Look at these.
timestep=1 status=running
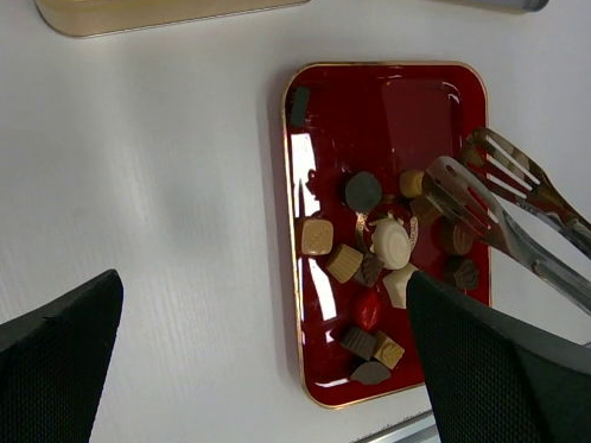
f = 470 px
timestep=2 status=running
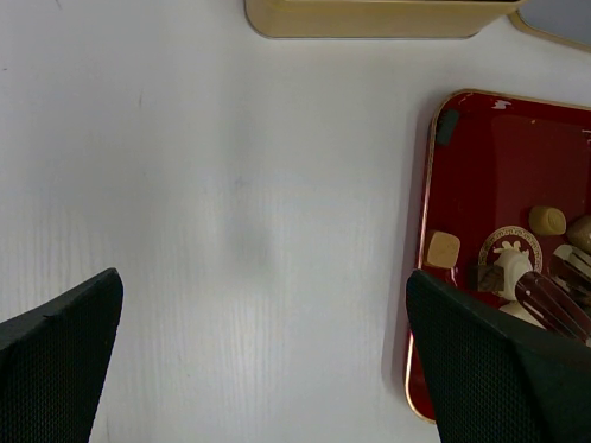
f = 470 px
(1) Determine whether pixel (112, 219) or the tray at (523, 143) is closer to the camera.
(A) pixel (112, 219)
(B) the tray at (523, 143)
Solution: (A) pixel (112, 219)
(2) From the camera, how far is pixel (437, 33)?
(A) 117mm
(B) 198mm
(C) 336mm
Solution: (C) 336mm
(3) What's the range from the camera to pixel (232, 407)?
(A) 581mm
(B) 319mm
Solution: (B) 319mm
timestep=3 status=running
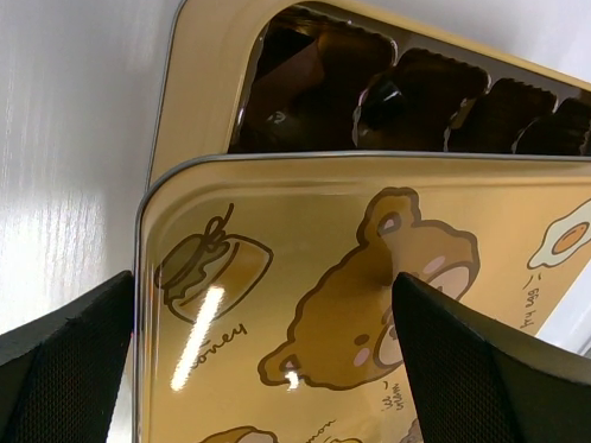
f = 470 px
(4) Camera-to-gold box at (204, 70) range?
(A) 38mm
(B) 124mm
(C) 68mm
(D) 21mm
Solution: (B) 124mm
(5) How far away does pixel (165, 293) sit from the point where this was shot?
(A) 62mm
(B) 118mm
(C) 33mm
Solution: (B) 118mm
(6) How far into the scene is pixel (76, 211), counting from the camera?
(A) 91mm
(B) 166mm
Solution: (B) 166mm
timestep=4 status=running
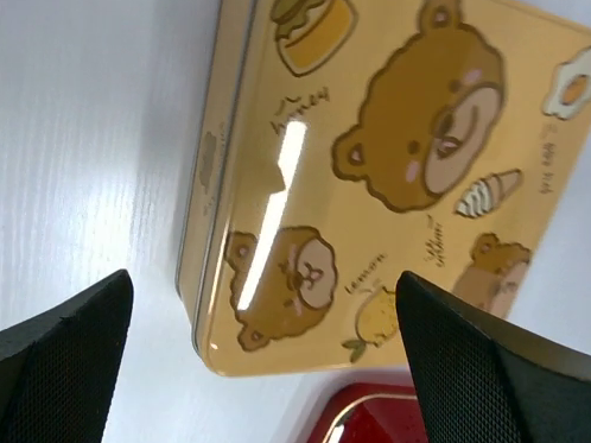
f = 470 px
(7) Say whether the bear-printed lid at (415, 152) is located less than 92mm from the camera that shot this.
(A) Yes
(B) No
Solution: (B) No
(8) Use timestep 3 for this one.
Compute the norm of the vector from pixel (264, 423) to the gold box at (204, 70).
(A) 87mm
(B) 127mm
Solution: (B) 127mm
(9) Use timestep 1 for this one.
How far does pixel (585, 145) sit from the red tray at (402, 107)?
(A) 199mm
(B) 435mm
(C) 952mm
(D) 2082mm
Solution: (A) 199mm
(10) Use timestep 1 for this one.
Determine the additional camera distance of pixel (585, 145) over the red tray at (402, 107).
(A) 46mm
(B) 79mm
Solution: (B) 79mm
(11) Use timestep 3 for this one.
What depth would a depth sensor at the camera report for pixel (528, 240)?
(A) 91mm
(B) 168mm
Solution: (B) 168mm
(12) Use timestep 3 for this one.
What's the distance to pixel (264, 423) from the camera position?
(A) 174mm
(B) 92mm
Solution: (A) 174mm
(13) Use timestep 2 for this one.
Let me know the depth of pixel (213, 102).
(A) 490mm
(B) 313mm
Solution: (B) 313mm
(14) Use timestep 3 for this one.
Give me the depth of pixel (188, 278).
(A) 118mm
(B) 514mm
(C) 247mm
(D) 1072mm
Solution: (A) 118mm
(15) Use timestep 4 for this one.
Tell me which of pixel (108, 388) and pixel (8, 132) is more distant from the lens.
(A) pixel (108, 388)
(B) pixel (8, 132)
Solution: (B) pixel (8, 132)
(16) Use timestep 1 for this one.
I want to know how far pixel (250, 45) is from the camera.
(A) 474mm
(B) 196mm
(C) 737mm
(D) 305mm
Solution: (D) 305mm
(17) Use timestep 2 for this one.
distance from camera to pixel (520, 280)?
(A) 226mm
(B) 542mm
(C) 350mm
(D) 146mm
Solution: (C) 350mm
